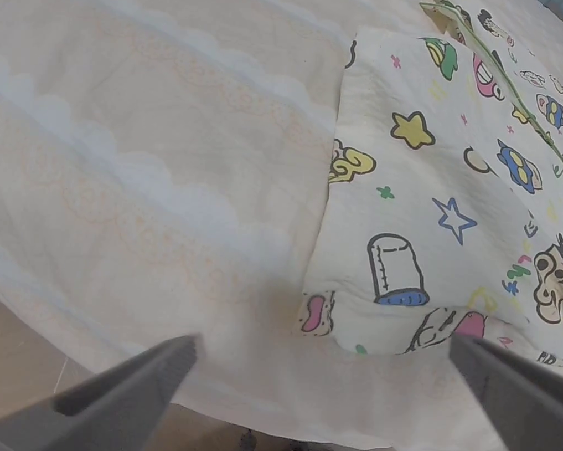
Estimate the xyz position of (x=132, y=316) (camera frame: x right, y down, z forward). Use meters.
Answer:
(-0.060, 0.036, 0.107)

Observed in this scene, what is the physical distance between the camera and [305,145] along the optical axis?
127 mm

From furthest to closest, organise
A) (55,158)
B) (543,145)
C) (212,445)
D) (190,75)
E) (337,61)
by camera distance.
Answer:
(212,445) → (543,145) → (337,61) → (190,75) → (55,158)

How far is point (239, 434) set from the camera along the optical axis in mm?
404

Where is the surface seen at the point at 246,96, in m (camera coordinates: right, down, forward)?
(-0.018, -0.061, 0.129)

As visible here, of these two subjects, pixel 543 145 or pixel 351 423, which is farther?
pixel 543 145

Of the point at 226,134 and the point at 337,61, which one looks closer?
the point at 226,134

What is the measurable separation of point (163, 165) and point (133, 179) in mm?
13

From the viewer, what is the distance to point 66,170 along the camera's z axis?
0.10 meters

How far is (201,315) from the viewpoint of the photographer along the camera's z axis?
0.11 m

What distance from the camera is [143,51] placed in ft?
0.41

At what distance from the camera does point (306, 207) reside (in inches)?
4.64

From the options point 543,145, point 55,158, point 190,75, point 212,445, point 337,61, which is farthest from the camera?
point 212,445

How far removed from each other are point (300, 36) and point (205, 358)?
0.595 ft

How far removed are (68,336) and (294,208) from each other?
13.5 centimetres

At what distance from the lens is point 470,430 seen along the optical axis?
0.399 ft

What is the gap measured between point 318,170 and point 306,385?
0.09m

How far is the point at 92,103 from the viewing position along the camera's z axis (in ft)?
0.36

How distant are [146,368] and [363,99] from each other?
13.9 centimetres

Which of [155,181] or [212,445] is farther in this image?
[212,445]

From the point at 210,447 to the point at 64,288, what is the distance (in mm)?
434

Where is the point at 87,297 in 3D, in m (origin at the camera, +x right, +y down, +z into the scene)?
(-0.080, 0.030, 0.107)

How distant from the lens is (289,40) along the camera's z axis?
0.15 metres
